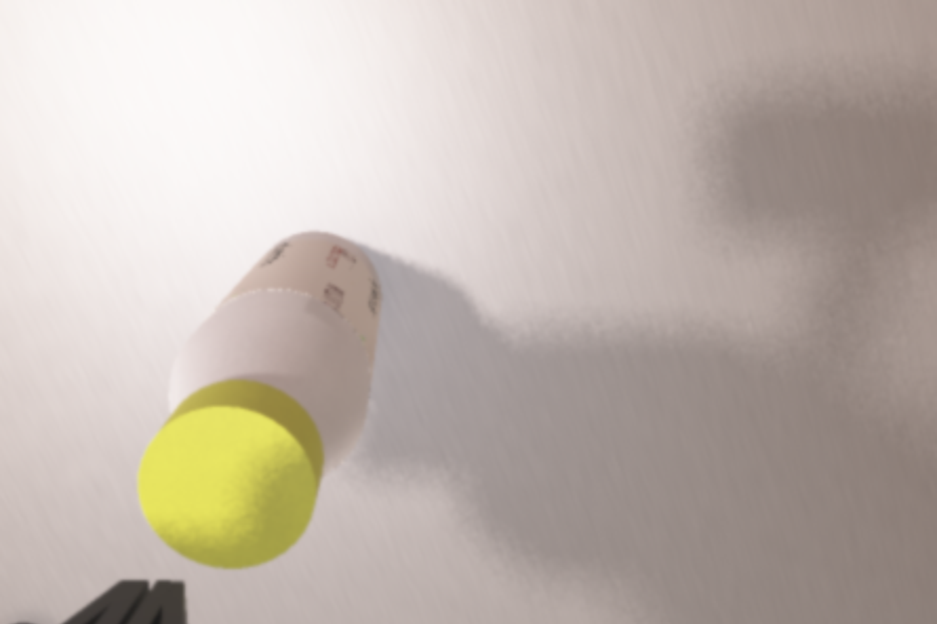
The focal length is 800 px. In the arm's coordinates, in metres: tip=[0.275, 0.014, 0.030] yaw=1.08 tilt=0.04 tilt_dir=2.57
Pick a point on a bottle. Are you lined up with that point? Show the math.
Bottle: pixel (264, 403)
Spot straight below the gripper: (218, 485)
Gap right in the picture ≈ 0.007 m
Gap up in the picture ≈ 0.013 m
Picture right, in the arm's axes = (cos(yaw), sin(yaw)) = (cos(1.08), sin(1.08)) = (0.471, 0.882)
Picture up, in the arm's axes = (-sin(yaw), cos(yaw)) = (-0.882, 0.471)
Move = gap right × picture right + gap up × picture up = 0.007 × (0.471, 0.882) + 0.013 × (-0.882, 0.471) = (-0.008, 0.012) m
New position = tip + move = (0.275, 0.014) + (-0.008, 0.012) = (0.267, 0.026) m
Length of the move = √((-0.008)² + 0.012²) = 0.014 m
Lined up (within 0.02 m)? 0.014 < 0.02, so yes
